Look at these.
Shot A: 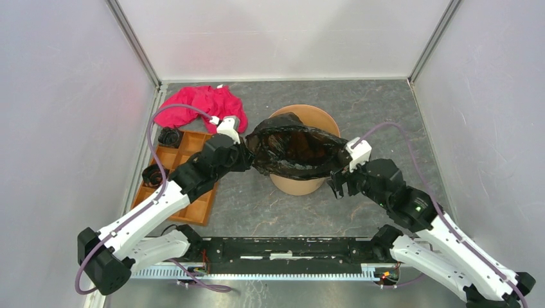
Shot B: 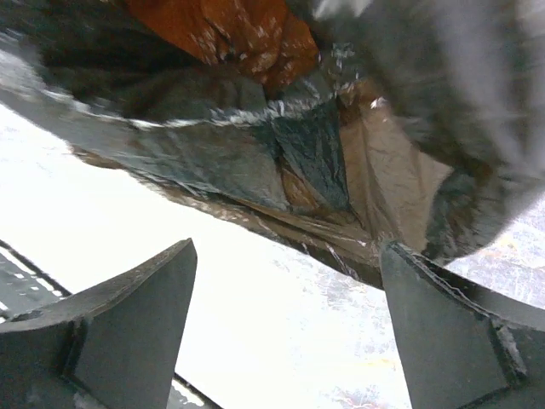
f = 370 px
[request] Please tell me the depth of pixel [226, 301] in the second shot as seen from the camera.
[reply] about 13.3 in
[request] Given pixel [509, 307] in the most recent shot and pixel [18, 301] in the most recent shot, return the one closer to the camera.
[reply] pixel [509, 307] in the most recent shot
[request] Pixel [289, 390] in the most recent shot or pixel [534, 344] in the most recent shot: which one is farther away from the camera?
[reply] pixel [289, 390] in the most recent shot
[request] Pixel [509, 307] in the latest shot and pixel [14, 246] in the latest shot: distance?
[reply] about 16.3 in
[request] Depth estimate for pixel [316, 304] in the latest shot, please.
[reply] about 13.1 in
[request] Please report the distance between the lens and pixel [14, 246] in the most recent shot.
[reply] about 14.3 in
